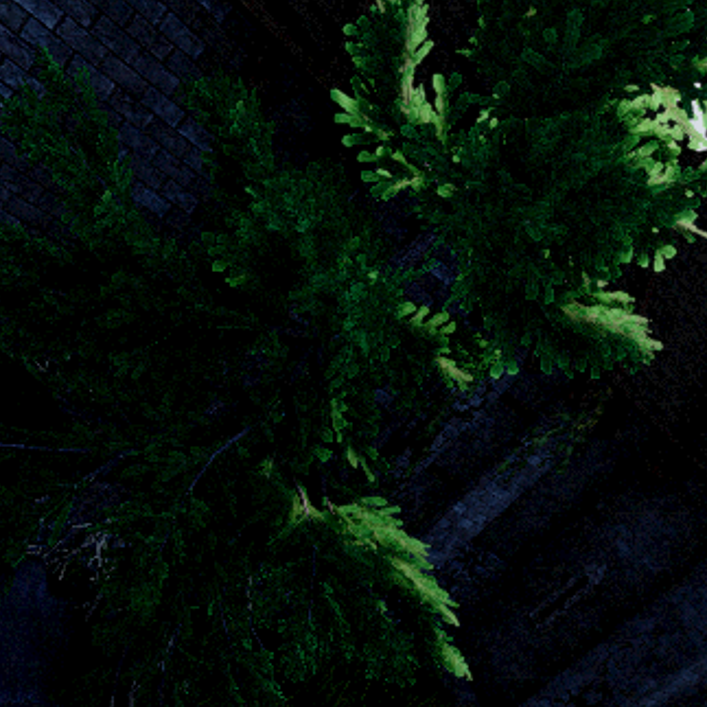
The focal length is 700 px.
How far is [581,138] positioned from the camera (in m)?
3.43

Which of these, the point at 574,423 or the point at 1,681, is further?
the point at 574,423

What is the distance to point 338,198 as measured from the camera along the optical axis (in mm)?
5944

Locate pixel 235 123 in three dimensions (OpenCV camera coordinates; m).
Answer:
(-0.72, -1.36, 4.45)

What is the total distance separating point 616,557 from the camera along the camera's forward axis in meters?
11.8

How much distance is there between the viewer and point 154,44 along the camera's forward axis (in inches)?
245

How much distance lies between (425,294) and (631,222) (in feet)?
17.0

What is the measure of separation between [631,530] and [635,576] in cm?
80

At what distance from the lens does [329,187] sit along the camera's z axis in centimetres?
513

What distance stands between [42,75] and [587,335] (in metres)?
3.67

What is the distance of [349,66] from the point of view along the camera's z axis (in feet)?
21.5

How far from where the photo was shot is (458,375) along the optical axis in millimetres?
5539

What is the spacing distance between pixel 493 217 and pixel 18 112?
2503 mm

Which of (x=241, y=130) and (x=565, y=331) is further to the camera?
(x=565, y=331)

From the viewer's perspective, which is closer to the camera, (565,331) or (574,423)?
(565,331)

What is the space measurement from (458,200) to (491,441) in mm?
6855

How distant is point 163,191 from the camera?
22.5ft

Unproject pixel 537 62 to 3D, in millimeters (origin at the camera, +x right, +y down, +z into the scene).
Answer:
(1023, -1585, 4145)

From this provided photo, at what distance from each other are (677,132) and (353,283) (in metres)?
3.19

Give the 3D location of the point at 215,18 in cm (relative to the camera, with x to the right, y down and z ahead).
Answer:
(-117, -278, 629)

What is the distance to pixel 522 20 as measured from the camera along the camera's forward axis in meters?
4.56
